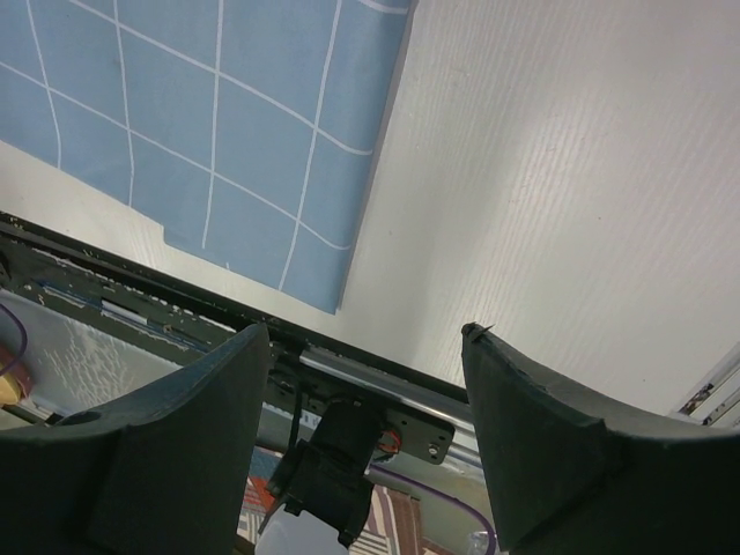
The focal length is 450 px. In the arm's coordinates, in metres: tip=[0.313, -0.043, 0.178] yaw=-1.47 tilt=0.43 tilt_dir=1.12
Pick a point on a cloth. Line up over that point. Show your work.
Cloth: pixel (224, 116)
Where the gripper would land: (466, 146)
Gap right in the picture ≈ -0.173 m
Gap up in the picture ≈ -0.003 m
Picture right, in the arm's axes = (cos(yaw), sin(yaw)) = (cos(-1.47), sin(-1.47)) = (0.101, -0.995)
Picture up, in the arm's axes = (-sin(yaw), cos(yaw)) = (0.995, 0.101)
Move = gap right * picture right + gap up * picture up = -0.173 * (0.101, -0.995) + (-0.003) * (0.995, 0.101) = (-0.020, 0.172) m
Goal = tip + move = (0.313, -0.043) + (-0.020, 0.172) = (0.293, 0.129) m
Length of the move = sqrt((-0.020)^2 + 0.172^2) = 0.173 m
Already lined up (within 0.02 m)? 0.173 >= 0.02, so no
